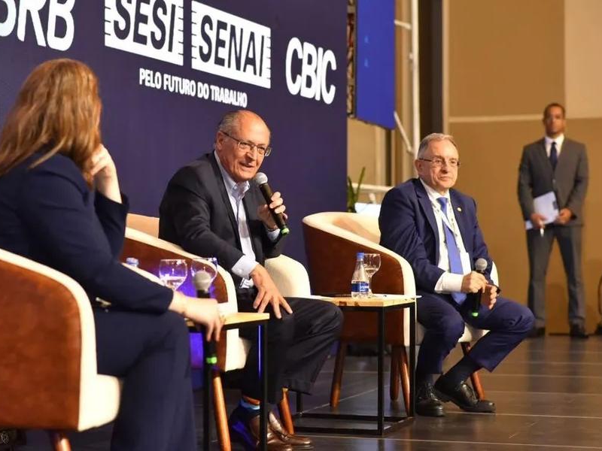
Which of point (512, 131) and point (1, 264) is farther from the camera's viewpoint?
point (512, 131)

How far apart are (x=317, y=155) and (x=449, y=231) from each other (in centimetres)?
207

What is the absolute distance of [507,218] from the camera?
10295mm

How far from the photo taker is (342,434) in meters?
4.29

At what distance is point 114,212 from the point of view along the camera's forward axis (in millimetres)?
2934

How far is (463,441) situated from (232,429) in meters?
0.89

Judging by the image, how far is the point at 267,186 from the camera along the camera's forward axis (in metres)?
4.01

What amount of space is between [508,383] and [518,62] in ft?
15.9

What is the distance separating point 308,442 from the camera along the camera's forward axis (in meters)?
3.98

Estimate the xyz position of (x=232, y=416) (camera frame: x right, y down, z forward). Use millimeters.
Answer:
(-241, 676, 3889)

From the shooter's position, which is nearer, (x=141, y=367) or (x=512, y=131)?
(x=141, y=367)

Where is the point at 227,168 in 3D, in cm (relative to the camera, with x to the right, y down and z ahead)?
(-28, -22, 418)

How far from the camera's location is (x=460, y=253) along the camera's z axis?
5086 mm

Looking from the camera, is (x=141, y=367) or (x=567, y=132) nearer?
(x=141, y=367)

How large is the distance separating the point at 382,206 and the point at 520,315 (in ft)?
2.60

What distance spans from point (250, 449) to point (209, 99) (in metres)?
2.34

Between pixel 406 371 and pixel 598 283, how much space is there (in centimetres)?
552

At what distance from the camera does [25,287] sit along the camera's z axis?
2.51 m

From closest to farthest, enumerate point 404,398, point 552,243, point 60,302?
1. point 60,302
2. point 404,398
3. point 552,243

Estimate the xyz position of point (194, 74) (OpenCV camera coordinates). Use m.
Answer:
(-0.53, -0.76, 5.51)

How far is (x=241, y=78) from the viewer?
6028mm

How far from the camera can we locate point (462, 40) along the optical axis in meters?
10.3

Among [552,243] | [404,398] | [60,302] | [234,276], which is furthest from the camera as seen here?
[552,243]
